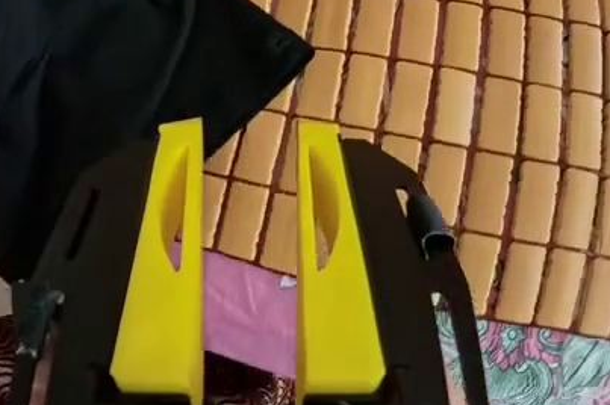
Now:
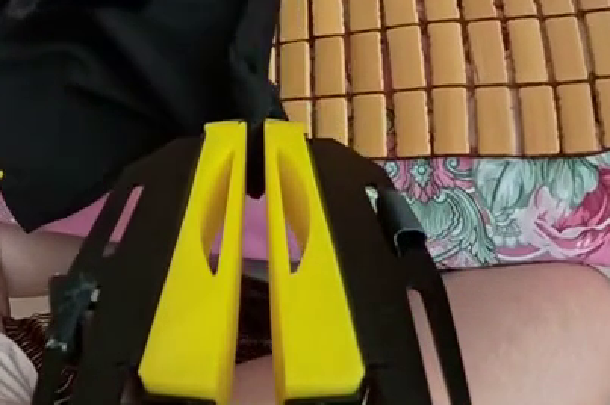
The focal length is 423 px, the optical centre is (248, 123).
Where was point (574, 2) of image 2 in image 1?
out of view
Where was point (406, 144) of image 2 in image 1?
[507, 304]
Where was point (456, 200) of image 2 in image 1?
[534, 371]
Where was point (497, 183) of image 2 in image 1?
[580, 361]
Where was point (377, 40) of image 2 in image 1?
[506, 167]
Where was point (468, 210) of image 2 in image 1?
[541, 383]
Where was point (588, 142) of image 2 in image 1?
out of view
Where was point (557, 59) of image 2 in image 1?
out of view
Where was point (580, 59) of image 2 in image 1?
out of view
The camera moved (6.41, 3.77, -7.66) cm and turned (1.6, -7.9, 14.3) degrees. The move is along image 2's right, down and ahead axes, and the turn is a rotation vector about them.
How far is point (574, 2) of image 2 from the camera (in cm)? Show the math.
Same point in image 1: out of view, so can't triangulate
Depth ≈ 17.8 cm
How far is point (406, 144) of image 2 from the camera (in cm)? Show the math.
Same point in image 1: (507, 304)
Lens distortion: too large to triangulate
Depth ≈ 20.7 cm
